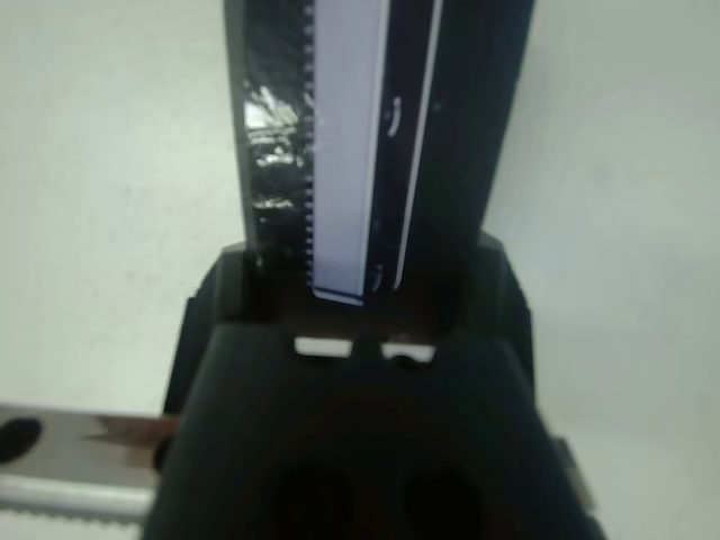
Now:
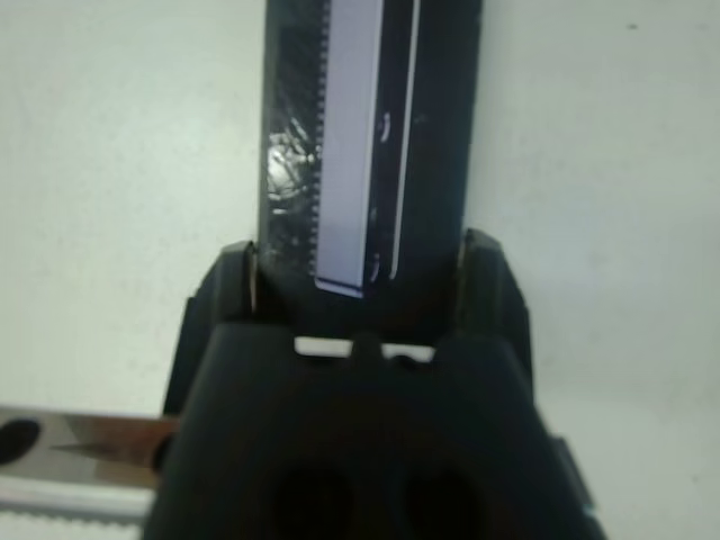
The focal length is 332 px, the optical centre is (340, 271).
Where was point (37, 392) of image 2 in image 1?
[62, 271]
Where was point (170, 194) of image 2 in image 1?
[210, 78]
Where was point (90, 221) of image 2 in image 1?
[132, 101]
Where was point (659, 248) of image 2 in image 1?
[661, 152]
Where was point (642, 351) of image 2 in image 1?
[648, 251]
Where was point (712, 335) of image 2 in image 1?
[713, 240]
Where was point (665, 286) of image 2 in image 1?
[667, 188]
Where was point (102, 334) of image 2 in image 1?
[134, 213]
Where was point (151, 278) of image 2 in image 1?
[186, 159]
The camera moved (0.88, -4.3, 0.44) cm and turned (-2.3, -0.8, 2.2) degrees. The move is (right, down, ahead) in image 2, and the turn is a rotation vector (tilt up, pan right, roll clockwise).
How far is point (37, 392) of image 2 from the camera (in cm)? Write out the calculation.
Same point in image 1: (62, 271)
Lens distortion: small
Corrected for the turn = (62, 271) rotated by (2.3, 0.8, -2.2) degrees = (70, 268)
Shift in y = 268 - 392 = -124 px
Pixels from centre = 268 - 271 = -3 px
Depth = (focal length * move down - pixels from centre * move ahead) / shift = (332 * (-4.3) - (-3) * 0.44) / (-124) = (-1427.6 - (-1.32)) / (-124) = -1426.28 / (-124) = 11.5 cm
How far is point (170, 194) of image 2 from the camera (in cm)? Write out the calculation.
Same point in image 1: (210, 78)
Lens distortion: small
Corrected for the turn = (210, 78) rotated by (2.3, 0.8, -2.2) degrees = (205, 66)
Shift in y = 66 - 194 = -128 px
Pixels from centre = 66 - 271 = -205 px
Depth = (focal length * move down - pixels from centre * move ahead) / shift = (332 * (-4.3) - (-205) * 0.44) / (-128) = (-1427.6 - (-90.2)) / (-128) = -1337.4 / (-128) = 10.4 cm
